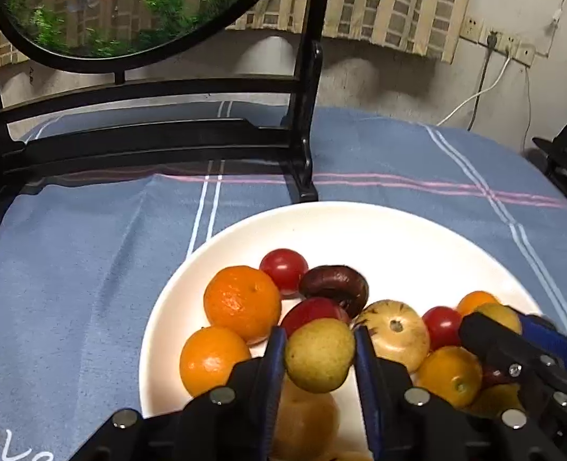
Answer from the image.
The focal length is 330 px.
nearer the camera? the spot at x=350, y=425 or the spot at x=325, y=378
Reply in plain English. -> The spot at x=325, y=378, by the look of it.
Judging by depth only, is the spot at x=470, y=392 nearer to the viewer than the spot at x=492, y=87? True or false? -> True.
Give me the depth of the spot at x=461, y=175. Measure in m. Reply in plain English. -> The depth is 0.352 meters.
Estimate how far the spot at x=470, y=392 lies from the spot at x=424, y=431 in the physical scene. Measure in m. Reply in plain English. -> ~0.098 meters
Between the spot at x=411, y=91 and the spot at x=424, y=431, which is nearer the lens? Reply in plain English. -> Going with the spot at x=424, y=431.
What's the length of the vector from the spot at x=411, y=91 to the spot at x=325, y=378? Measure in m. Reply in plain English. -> I'd say 1.004 meters.
